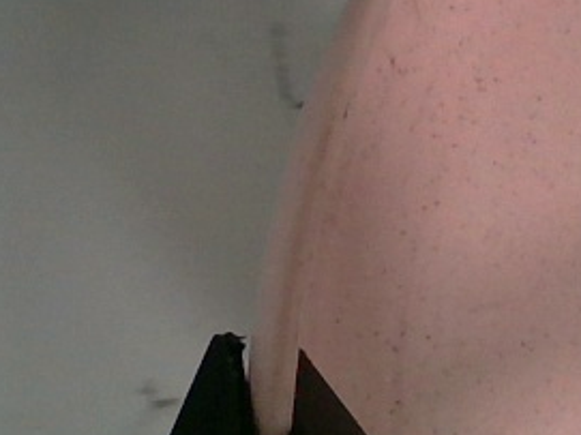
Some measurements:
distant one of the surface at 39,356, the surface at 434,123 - the surface at 39,356
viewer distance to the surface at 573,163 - 14.8 cm
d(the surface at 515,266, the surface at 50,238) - 16.8 cm
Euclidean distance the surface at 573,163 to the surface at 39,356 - 17.6 cm
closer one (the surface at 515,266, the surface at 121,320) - the surface at 515,266
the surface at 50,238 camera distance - 26.7 cm
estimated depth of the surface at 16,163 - 26.7 cm
